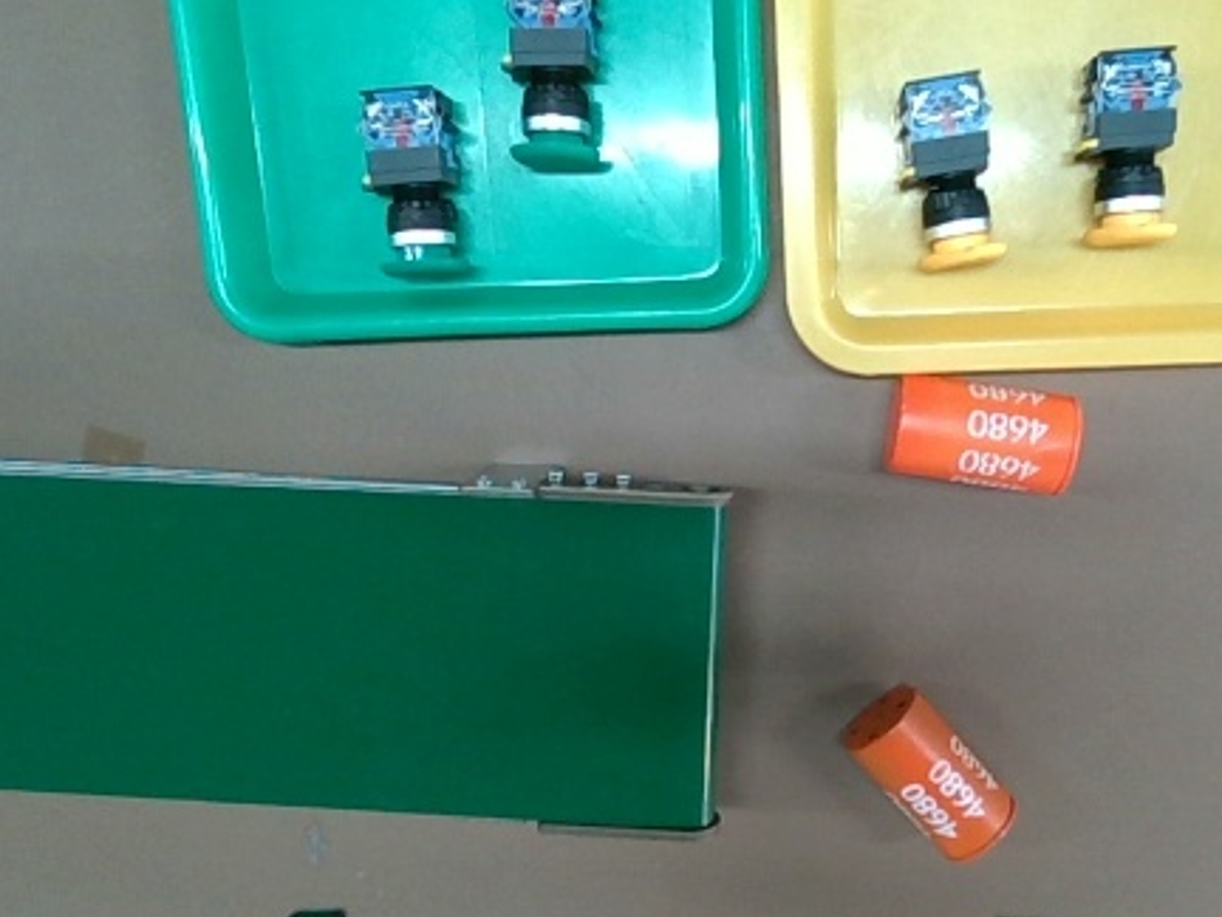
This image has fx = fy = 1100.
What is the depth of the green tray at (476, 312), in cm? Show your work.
Actual size ≈ 25.3 cm
Edge pixels: (183, 106), (763, 88)
Size in the image = √((763 − 183)² + (106 − 88)²) = 580 px
Depth = focal length × actual size / size in the image = 1100 × 25.3 / 580 = 48.0 cm
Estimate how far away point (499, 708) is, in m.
0.483
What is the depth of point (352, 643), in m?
0.477
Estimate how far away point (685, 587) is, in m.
0.473
